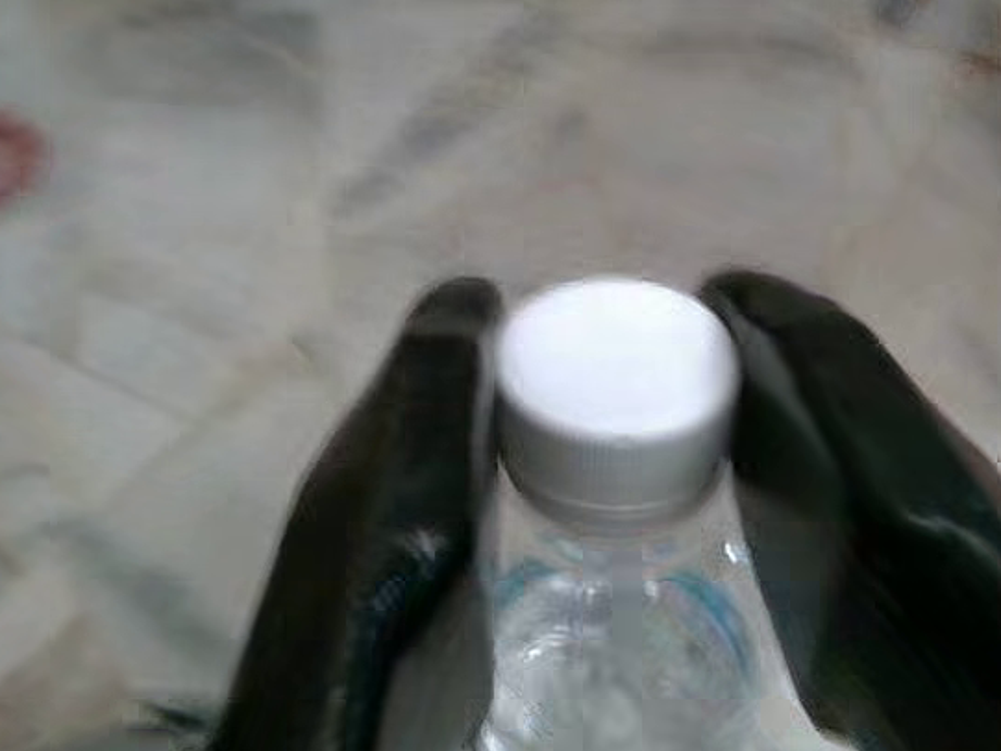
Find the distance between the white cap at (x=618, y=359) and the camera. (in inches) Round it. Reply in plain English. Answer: The white cap at (x=618, y=359) lies at roughly 3 inches from the camera.
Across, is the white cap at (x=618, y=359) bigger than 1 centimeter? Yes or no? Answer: Yes.
